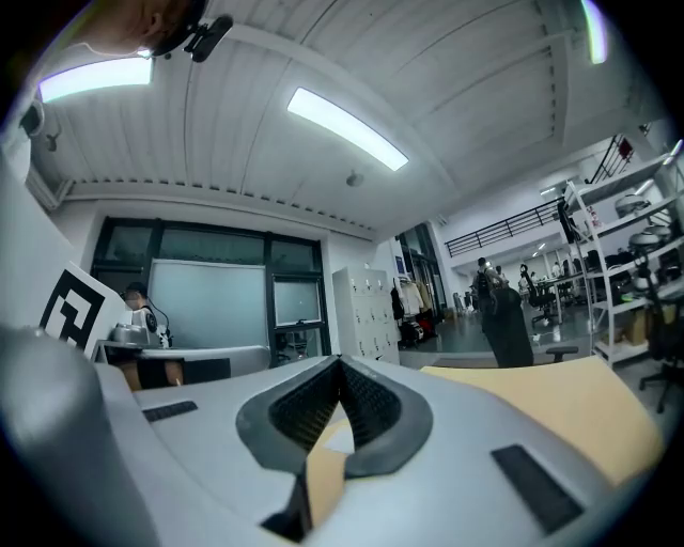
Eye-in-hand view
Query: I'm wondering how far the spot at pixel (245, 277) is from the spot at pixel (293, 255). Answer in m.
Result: About 0.9 m apart.
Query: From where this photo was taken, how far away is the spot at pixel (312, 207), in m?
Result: 2.4 m, roughly.
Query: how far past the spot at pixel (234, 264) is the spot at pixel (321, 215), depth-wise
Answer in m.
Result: Estimated 0.6 m.
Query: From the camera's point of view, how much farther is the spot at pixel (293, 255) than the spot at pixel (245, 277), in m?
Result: I'd say 0.6 m.
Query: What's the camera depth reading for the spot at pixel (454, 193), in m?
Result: It's roughly 2.0 m from the lens.
